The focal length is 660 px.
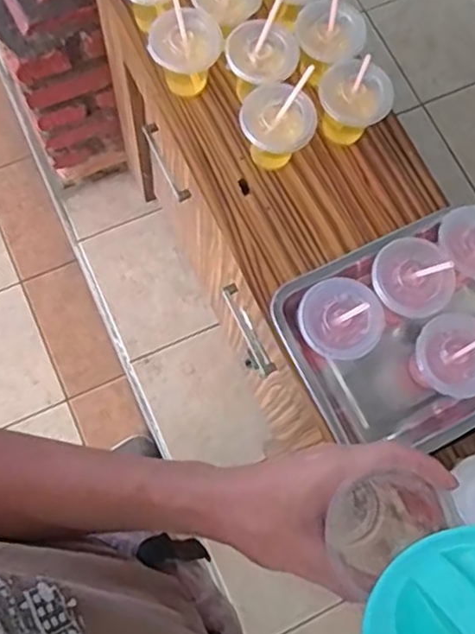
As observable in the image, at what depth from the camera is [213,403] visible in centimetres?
139.6

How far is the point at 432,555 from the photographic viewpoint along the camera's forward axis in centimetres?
38.4

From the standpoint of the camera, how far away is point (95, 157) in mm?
1406

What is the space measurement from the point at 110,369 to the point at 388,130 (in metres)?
0.857

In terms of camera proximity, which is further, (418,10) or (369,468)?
(418,10)

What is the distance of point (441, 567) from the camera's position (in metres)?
0.373

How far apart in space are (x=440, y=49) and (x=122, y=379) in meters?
1.127

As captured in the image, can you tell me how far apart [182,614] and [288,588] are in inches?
35.27

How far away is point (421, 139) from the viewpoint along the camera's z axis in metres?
1.571

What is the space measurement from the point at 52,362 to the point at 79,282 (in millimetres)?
188

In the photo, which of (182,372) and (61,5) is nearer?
(61,5)

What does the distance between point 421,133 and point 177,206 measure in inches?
24.32

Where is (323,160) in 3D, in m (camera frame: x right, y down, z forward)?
(0.116, -0.212, 0.880)

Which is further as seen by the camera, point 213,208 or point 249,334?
point 249,334

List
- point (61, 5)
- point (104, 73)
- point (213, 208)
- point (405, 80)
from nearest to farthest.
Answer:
point (213, 208) < point (61, 5) < point (104, 73) < point (405, 80)

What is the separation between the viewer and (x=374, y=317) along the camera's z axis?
28.76 inches

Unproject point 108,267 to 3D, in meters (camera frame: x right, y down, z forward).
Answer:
(-0.285, -0.111, 1.451)

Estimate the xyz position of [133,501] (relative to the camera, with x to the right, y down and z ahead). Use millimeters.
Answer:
(-67, 118, 434)

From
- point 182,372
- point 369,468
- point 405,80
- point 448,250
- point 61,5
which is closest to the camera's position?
point 369,468

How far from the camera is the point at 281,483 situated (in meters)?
0.433

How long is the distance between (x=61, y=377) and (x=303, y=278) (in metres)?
0.850

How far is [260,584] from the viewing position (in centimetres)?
126.5

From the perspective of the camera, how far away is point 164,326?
140.7 cm
